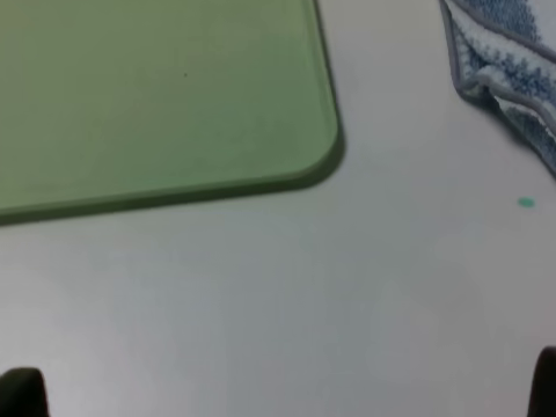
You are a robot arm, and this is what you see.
How much distance separates the camera from the tray at pixel (112, 72)? -> 17.4 inches
Tell me the distance between the camera and the spot at (382, 411). -> 14.2 inches
Depth estimate for the spot at (132, 42), please. -> 17.8 inches
From where this photo was taken, how far away is the spot at (510, 105)? -> 15.1 inches
As seen in the photo, which lies farther from the camera: the spot at (355, 38) or the spot at (172, 390)? -> The spot at (355, 38)
What is the depth value of the spot at (163, 219)? -> 16.1 inches
